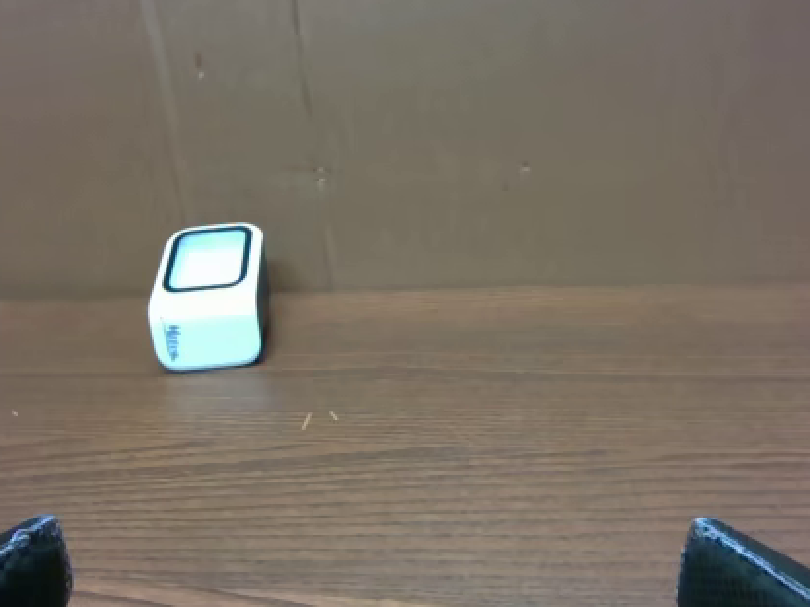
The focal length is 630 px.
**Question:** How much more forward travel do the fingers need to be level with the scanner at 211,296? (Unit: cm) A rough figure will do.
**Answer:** 40 cm.

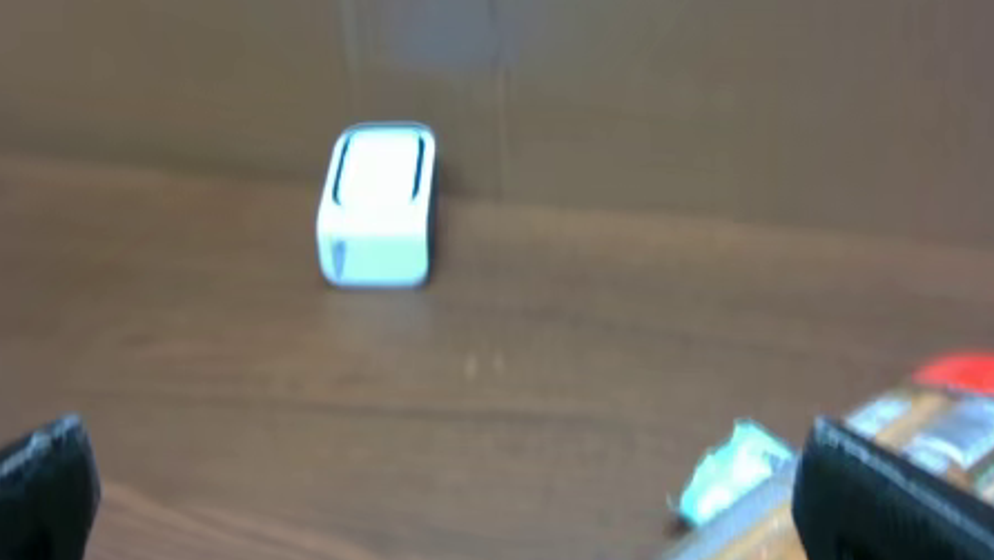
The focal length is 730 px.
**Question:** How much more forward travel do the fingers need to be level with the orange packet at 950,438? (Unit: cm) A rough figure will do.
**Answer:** 19 cm.

